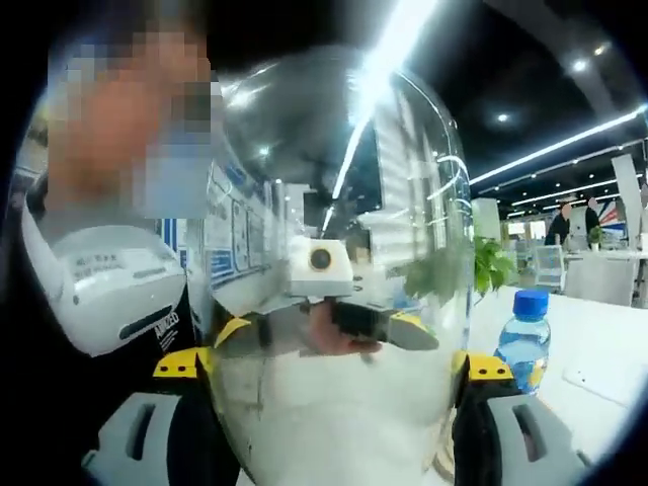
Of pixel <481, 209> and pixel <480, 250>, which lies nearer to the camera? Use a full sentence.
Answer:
Comparing pixel <481, 209> with pixel <480, 250>, the nearer to the camera is pixel <480, 250>.
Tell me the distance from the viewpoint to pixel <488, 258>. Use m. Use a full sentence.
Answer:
The estimated depth of pixel <488, 258> from the camera is 0.48 meters.
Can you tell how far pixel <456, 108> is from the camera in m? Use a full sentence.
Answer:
The distance from the camera to pixel <456, 108> is 1.99 meters.
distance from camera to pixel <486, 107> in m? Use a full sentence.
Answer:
From the viewpoint of this photo, pixel <486, 107> is 1.76 meters away.
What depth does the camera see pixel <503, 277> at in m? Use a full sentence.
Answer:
The camera sees pixel <503, 277> at a depth of 0.47 meters.
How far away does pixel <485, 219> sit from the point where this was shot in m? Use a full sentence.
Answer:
The camera sees pixel <485, 219> at a depth of 5.00 meters.
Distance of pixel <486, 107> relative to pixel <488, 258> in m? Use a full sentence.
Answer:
Measured point to point, pixel <488, 258> and pixel <486, 107> are 2.73 meters apart.
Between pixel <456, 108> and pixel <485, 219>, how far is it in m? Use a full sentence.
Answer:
As the crow flies, pixel <485, 219> to pixel <456, 108> is 4.20 meters.
